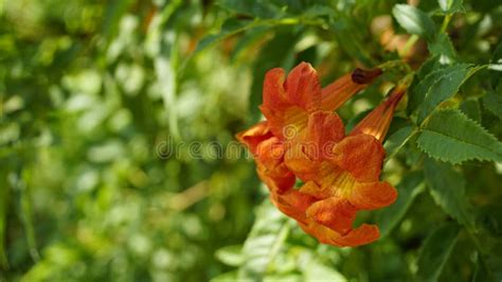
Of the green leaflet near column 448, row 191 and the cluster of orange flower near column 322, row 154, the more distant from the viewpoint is the green leaflet.
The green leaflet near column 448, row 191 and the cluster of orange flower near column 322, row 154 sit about 83 mm from each other.
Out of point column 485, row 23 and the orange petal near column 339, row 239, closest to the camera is the orange petal near column 339, row 239.
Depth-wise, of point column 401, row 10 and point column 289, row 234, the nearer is point column 401, row 10.
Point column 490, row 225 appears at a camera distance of 445 mm.
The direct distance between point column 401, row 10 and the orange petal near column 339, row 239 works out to 98 mm.
